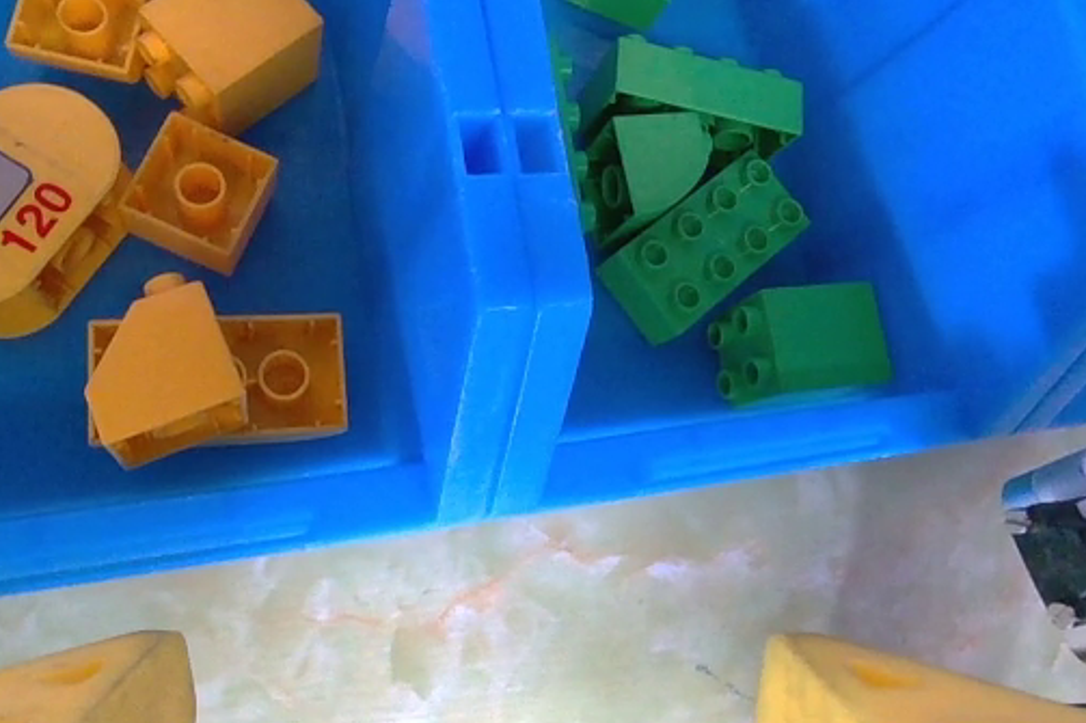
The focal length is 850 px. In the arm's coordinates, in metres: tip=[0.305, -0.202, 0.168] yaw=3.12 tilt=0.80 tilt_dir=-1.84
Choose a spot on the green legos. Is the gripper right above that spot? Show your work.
Green legos: pixel (702, 238)
Spot straight below the gripper: (339, 597)
Error right in the image: about 0.104 m
Error up in the image: about 0.109 m
Image right, in the arm's axes = (cos(yaw), sin(yaw)) = (cos(3.12), sin(3.12)) = (-1.000, 0.022)
Image up, in the arm's axes = (-sin(yaw), cos(yaw)) = (-0.022, -1.000)
Move = error right * image right + error up * image up = 0.104 * (-1.000, 0.022) + 0.109 * (-0.022, -1.000) = (-0.106, -0.107) m
New position = tip + move = (0.305, -0.202) + (-0.106, -0.107) = (0.199, -0.309) m
Distance to move = sqrt((-0.106)^2 + (-0.107)^2) = 0.151 m
Lined up (within 0.02 m)? 0.151 >= 0.02, so no
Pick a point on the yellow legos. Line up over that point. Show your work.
Yellow legos: pixel (199, 193)
Spot straight below the gripper: (339, 597)
Error right in the image: about -0.047 m
Error up in the image: about 0.108 m
Image right, in the arm's axes = (cos(yaw), sin(yaw)) = (cos(3.12), sin(3.12)) = (-1.000, 0.022)
Image up, in the arm's axes = (-sin(yaw), cos(yaw)) = (-0.022, -1.000)
Move = error right * image right + error up * image up = -0.047 * (-1.000, 0.022) + 0.108 * (-0.022, -1.000) = (0.045, -0.109) m
New position = tip + move = (0.305, -0.202) + (0.045, -0.109) = (0.350, -0.311) m
Distance to move = sqrt(0.045^2 + (-0.109)^2) = 0.118 m
Lined up before the move (within 0.02 m)? 0.118 >= 0.02, so no
